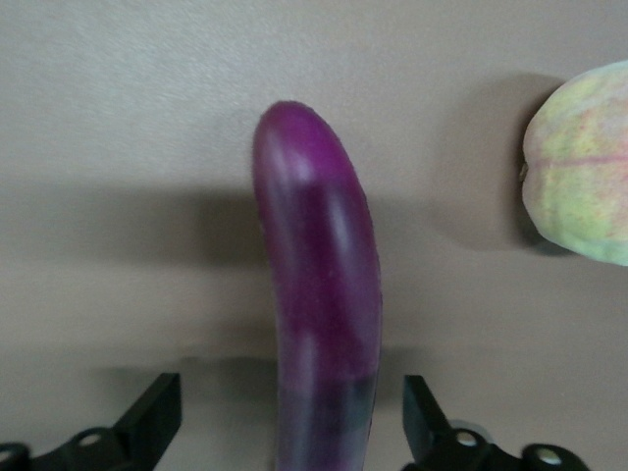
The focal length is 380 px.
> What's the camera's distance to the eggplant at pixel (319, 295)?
Roughly 11.5 centimeters from the viewpoint.
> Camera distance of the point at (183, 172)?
About 14.1 centimeters.
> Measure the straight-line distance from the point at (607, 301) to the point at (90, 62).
My estimate is 26.1 centimeters.
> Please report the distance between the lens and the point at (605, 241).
Depth: 12.5 centimeters.
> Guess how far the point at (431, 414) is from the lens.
It's 11.9 centimeters away.
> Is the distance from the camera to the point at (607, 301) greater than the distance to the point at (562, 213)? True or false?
true
